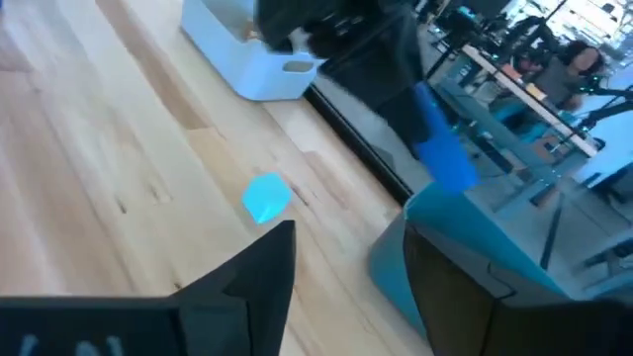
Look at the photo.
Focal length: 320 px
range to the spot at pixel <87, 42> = 34 cm
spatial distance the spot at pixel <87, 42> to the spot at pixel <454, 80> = 311 cm
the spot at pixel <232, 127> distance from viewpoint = 37 cm
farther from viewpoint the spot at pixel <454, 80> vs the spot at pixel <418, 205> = the spot at pixel <454, 80>
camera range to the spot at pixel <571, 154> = 256 cm
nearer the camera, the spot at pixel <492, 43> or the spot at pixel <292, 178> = the spot at pixel <292, 178>
